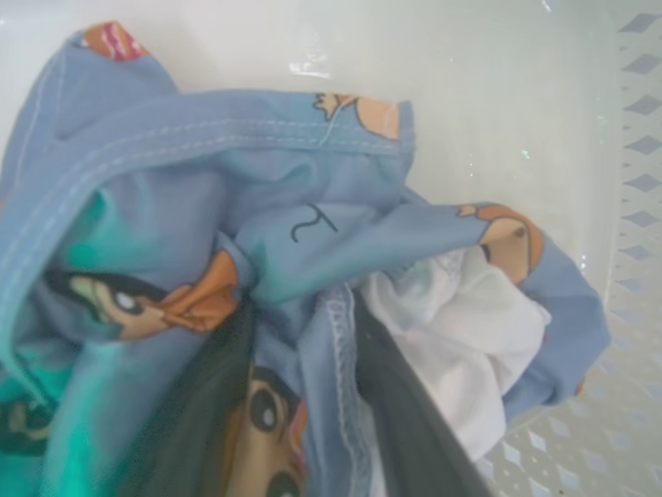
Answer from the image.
Q1. So how far away from us is the spot at pixel (16, 86) in this picture?
A) 2.5 centimetres B) 9.7 centimetres C) 1.3 centimetres D) 4.9 centimetres
A1. B

Q2. Tell me the distance from the camera to the spot at pixel (498, 143).
A) 28.0 centimetres B) 13.3 centimetres
A2. B

Q3. How far away does the spot at pixel (412, 81) sit from the point where this was shot?
A) 5.6 centimetres B) 1.2 centimetres C) 12.3 centimetres D) 2.6 centimetres
A3. C

